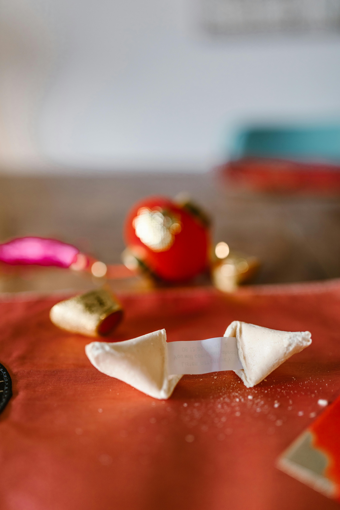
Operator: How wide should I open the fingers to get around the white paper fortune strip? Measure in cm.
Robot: 1.3
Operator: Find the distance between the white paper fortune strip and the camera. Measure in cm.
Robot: 23.1
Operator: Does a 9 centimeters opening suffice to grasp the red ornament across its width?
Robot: yep
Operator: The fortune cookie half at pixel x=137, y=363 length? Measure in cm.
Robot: 3.8
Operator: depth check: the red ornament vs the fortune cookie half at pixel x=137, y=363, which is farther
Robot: red ornament
